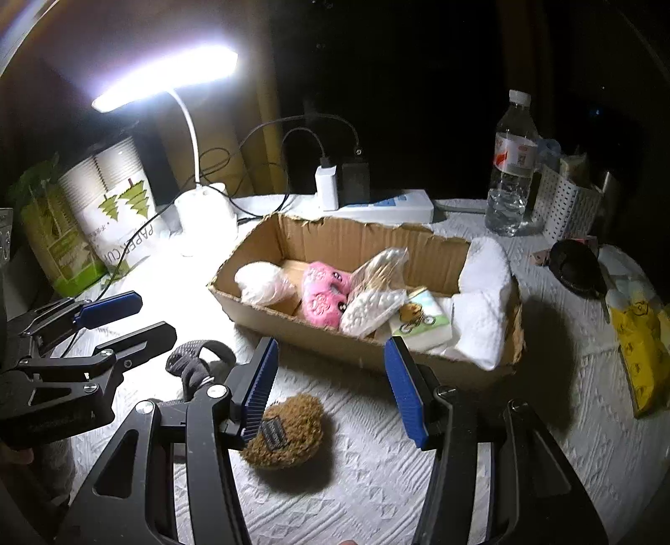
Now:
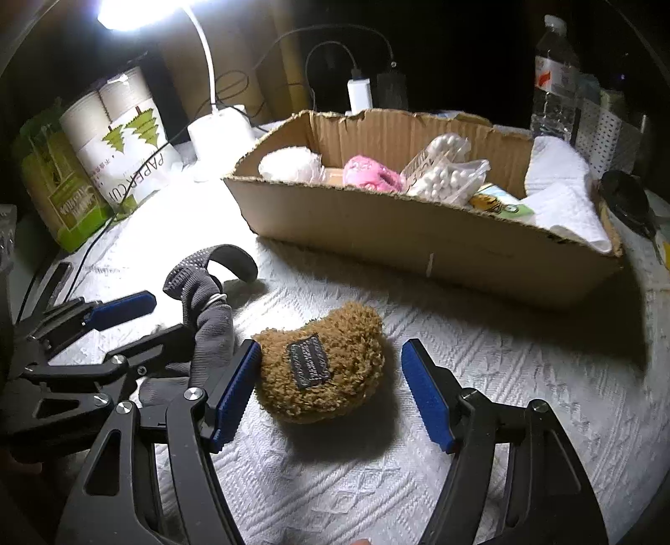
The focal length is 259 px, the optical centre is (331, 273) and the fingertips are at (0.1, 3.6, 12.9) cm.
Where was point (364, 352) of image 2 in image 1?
[309, 430]
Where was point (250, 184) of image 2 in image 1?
[228, 299]
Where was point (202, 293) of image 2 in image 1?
[196, 377]
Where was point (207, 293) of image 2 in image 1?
[200, 377]
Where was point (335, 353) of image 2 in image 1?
[290, 430]
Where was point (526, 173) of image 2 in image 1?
[461, 272]
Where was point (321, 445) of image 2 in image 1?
[282, 483]
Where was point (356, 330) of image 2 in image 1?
[304, 415]
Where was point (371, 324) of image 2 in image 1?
[315, 410]
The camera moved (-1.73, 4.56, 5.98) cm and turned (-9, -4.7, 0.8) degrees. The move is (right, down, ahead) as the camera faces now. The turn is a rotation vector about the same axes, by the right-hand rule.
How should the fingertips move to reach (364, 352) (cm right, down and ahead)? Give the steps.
Same point in image 1: (309, 430)
Lens distortion: too large to triangulate
Estimated depth ≈ 11.2 cm
Right of the camera ≈ 1.5 cm
Down from the camera ≈ 3.6 cm
Offset = (right, down, depth) - fingertips = (1.5, 3.6, 11.2) - (0.1, 3.6, 12.9) = (1.4, 0.0, -1.7) cm
Between the fingers? yes
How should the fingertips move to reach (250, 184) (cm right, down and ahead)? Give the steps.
Same point in image 1: (228, 299)
Lens distortion: too large to triangulate
Estimated depth ≈ 15.0 cm
Right of the camera ≈ -5.1 cm
Down from the camera ≈ -5.6 cm
Offset = (right, down, depth) - fingertips = (-5.1, -5.6, 15.0) - (0.1, 3.6, 12.9) = (-5.2, -9.2, 2.1) cm
Between the fingers? no
